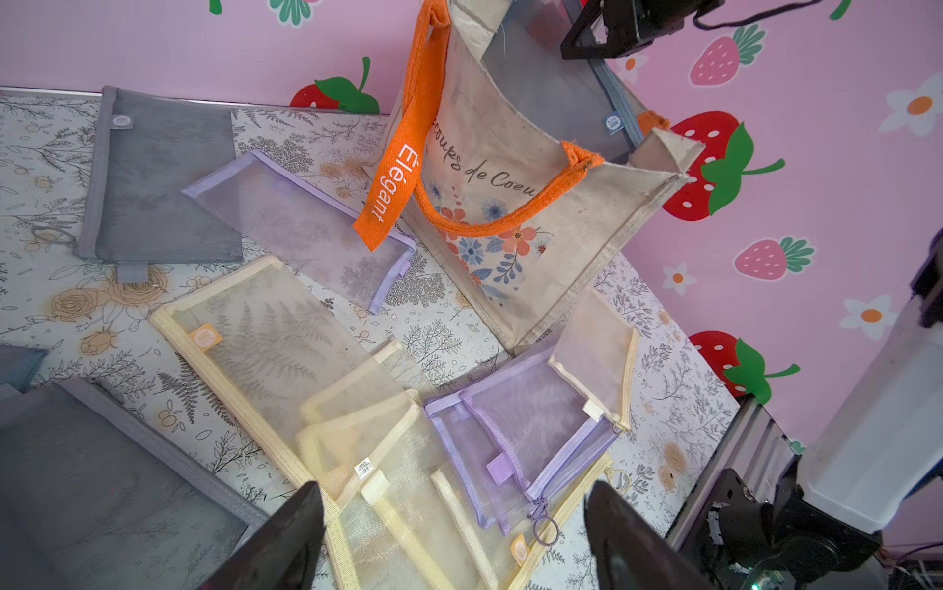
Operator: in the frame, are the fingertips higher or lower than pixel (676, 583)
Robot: higher
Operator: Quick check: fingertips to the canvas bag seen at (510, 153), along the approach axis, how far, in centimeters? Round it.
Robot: approx. 24 cm
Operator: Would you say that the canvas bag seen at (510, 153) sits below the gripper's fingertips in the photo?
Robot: no
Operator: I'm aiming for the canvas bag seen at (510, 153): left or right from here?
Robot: right
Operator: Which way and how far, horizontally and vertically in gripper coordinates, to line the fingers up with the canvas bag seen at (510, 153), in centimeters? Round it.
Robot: right 4 cm, up 7 cm
